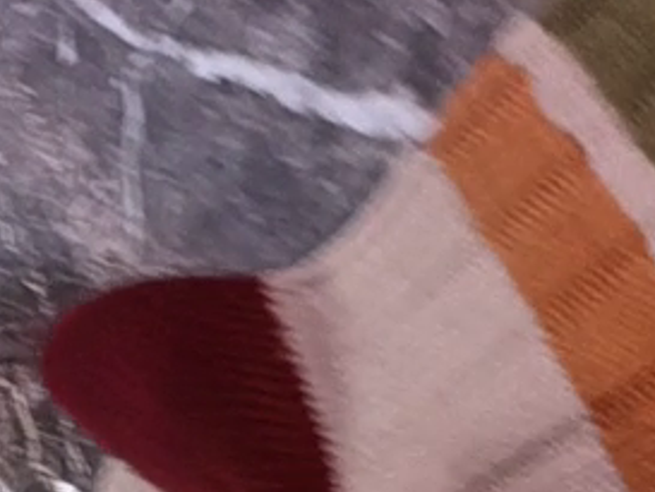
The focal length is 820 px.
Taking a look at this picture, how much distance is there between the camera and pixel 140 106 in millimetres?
173

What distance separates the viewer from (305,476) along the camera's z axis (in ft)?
0.368

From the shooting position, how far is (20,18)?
0.764 feet

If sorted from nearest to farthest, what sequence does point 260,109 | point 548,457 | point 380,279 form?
point 548,457, point 380,279, point 260,109

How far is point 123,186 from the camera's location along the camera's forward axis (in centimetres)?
17.6

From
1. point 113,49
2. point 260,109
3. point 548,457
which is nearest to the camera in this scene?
point 548,457

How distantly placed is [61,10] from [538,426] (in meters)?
0.174

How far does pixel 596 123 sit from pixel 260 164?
66 millimetres

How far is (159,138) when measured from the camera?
0.545 ft

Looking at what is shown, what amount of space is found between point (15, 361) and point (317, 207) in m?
0.137

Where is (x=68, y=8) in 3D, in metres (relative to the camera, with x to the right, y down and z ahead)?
(-0.068, -0.064, 0.206)

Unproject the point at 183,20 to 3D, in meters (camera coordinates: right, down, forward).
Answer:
(-0.029, -0.046, 0.161)

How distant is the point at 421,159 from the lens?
10.8 centimetres

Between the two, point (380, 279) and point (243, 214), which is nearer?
point (380, 279)

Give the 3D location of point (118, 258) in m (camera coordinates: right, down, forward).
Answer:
(-0.046, 0.002, 0.177)

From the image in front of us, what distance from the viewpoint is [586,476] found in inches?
3.40

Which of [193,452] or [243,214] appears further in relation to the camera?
[243,214]

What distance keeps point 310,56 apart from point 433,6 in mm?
26

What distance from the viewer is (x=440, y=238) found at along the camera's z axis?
4.11 inches

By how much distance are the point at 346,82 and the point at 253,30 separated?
0.028 m

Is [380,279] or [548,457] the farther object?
[380,279]

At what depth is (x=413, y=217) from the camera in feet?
0.354

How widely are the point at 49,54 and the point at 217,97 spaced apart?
0.287 ft
